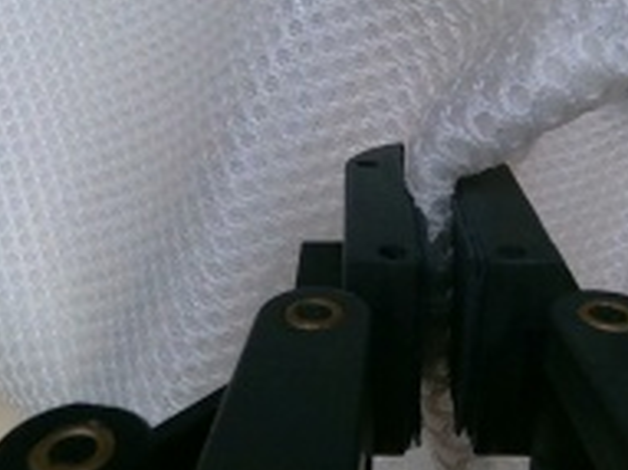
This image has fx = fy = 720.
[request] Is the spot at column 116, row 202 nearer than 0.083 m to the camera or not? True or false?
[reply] false
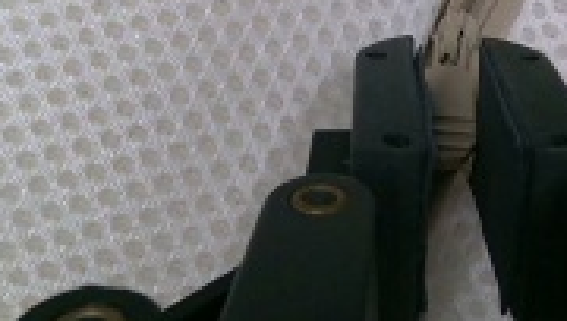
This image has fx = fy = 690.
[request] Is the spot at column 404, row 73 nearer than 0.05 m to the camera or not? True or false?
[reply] false
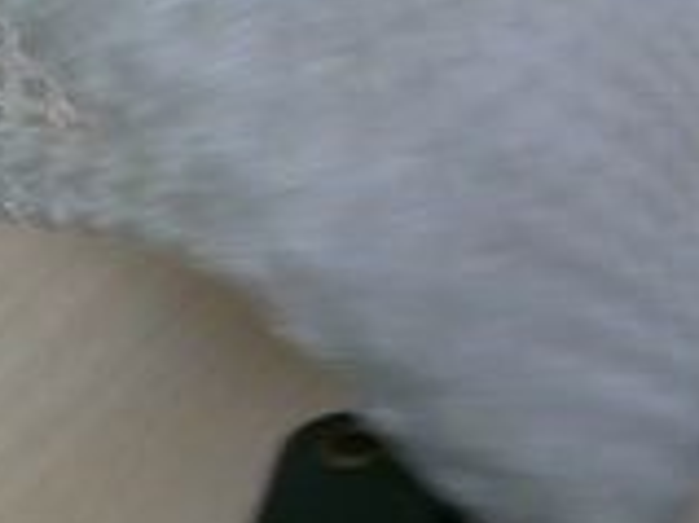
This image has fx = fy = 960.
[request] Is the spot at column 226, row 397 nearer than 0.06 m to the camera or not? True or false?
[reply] false
